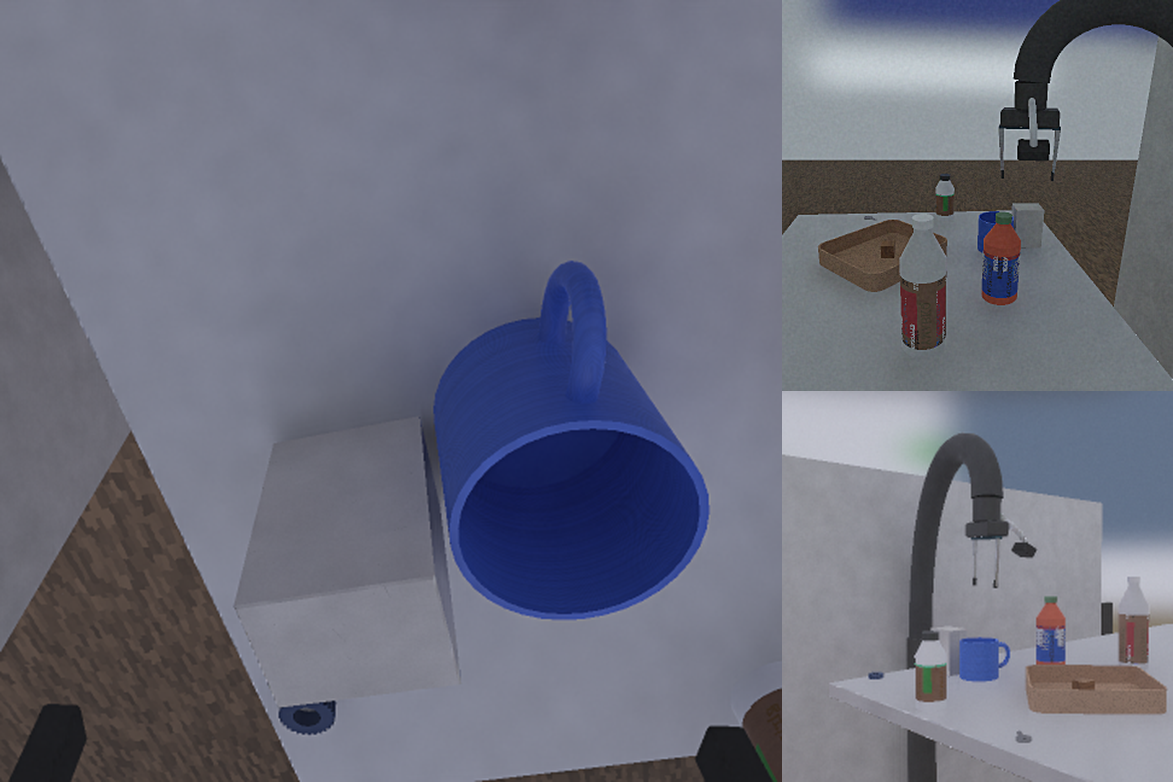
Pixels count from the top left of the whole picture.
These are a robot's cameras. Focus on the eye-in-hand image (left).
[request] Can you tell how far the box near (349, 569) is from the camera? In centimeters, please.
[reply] About 23.2 centimeters from the camera.
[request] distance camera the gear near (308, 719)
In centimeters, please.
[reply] 39.9 centimeters or so.
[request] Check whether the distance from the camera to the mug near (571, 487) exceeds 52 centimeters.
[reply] No.
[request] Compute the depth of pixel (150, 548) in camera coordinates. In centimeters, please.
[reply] About 139.7 centimeters.
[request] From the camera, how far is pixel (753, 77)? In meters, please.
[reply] The camera is 0.246 meters from pixel (753, 77).
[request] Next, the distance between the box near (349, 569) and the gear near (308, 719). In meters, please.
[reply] I'd say 0.214 meters.
